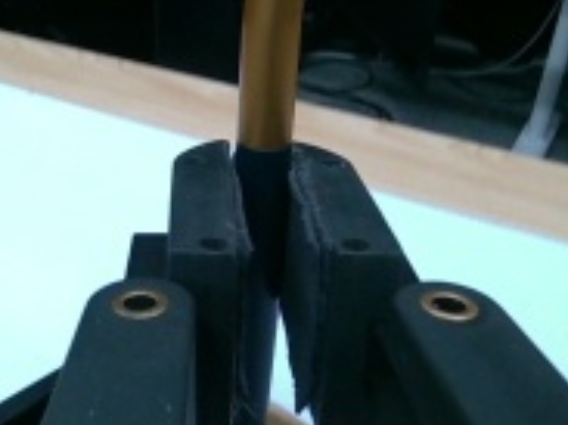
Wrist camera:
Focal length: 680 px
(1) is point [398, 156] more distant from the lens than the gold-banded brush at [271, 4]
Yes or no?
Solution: yes
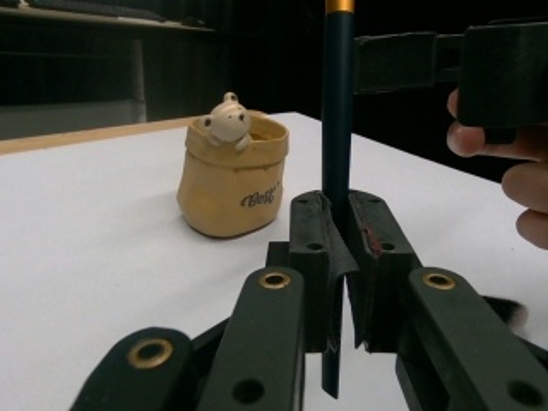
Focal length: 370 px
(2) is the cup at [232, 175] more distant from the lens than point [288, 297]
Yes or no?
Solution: yes
